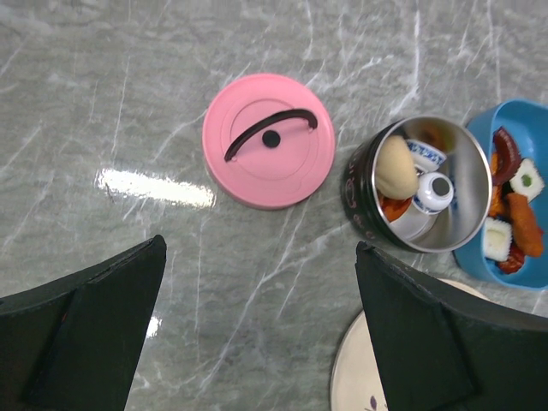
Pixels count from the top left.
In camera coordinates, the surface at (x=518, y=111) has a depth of 355 mm.
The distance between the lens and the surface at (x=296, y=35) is 334 mm.
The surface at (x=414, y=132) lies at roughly 307 mm from the camera.
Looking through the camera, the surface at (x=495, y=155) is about 342 mm away.
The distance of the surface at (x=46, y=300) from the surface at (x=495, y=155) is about 394 mm.
